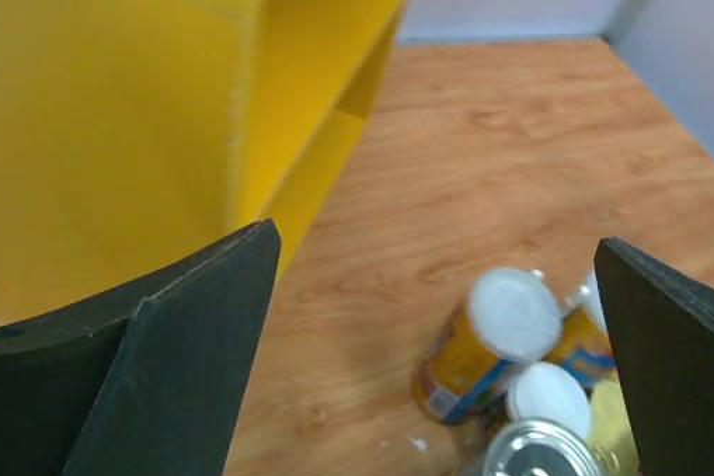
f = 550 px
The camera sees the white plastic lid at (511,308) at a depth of thirty-seven centimetres.
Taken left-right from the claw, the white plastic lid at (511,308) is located five centimetres right.
